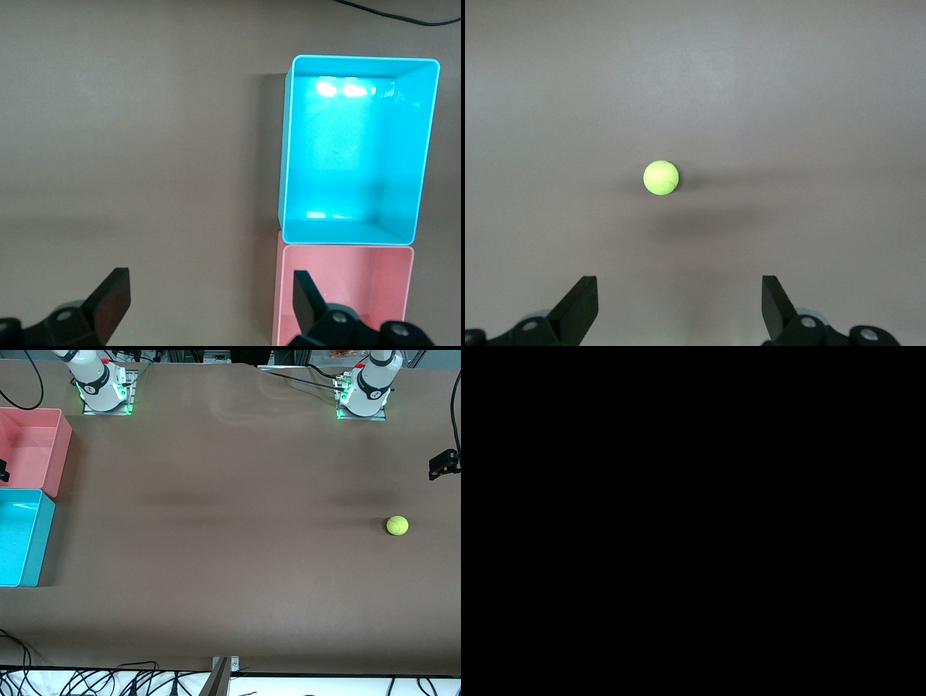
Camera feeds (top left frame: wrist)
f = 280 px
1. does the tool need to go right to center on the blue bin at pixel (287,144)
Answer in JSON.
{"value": true}
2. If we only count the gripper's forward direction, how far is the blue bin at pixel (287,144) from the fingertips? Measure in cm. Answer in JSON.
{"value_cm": 33.5}
